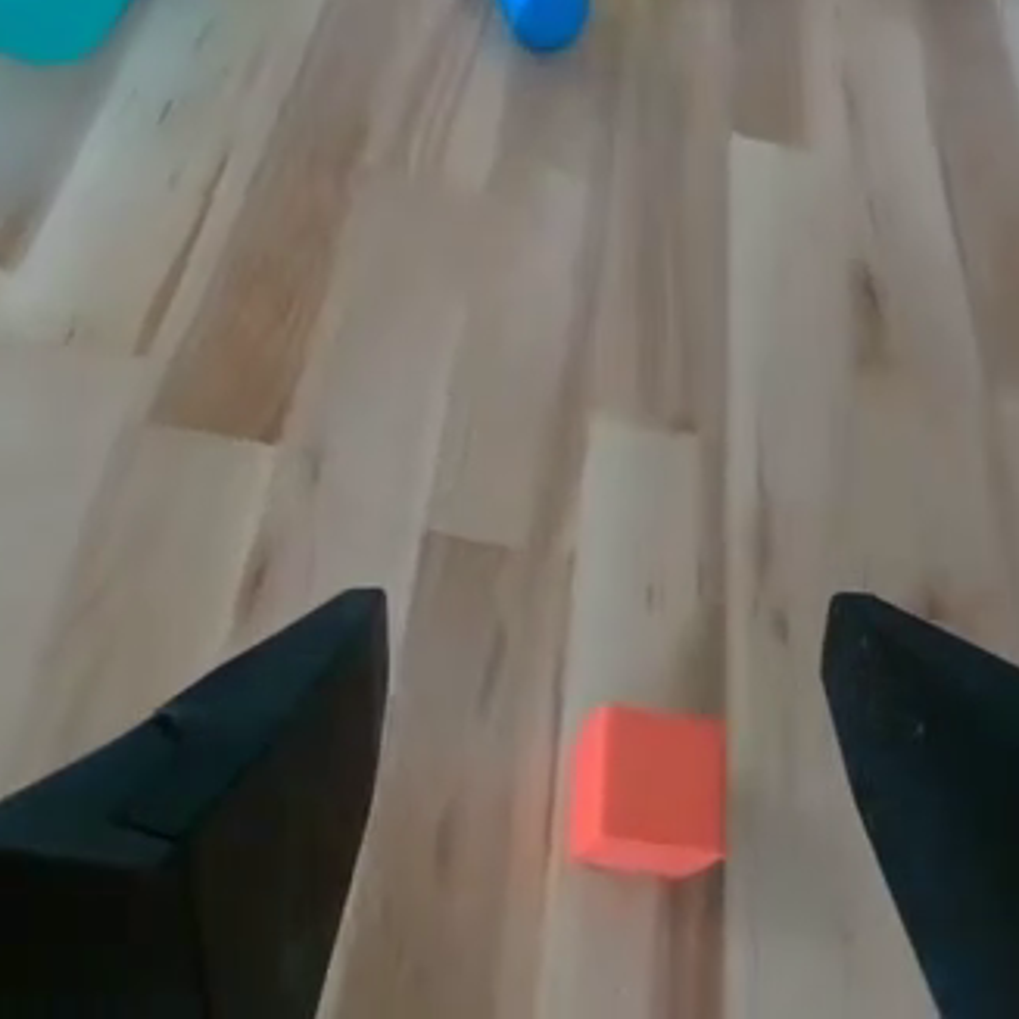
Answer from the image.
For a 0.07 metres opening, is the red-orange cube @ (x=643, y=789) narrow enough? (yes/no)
Yes
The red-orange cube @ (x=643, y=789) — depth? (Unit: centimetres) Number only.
22.7
